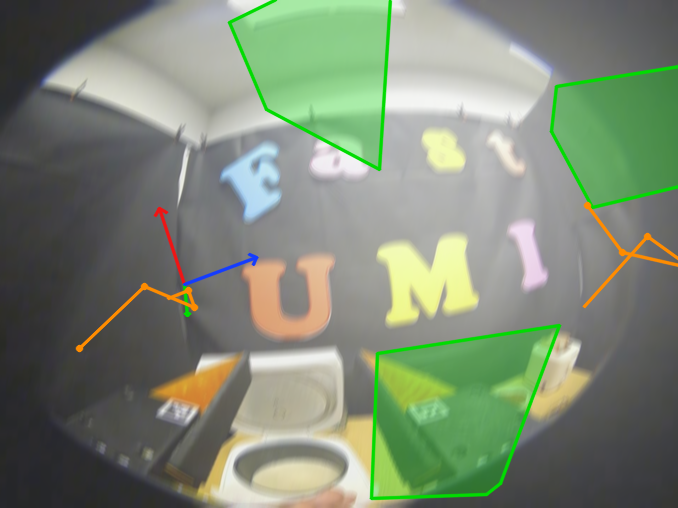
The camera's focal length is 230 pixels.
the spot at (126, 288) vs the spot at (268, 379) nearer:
The spot at (268, 379)
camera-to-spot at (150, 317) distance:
0.504 m
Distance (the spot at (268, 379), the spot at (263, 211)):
0.677 m
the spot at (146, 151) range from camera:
0.542 m
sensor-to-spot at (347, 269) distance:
0.747 m
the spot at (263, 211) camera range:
0.789 m
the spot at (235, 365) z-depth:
0.115 m
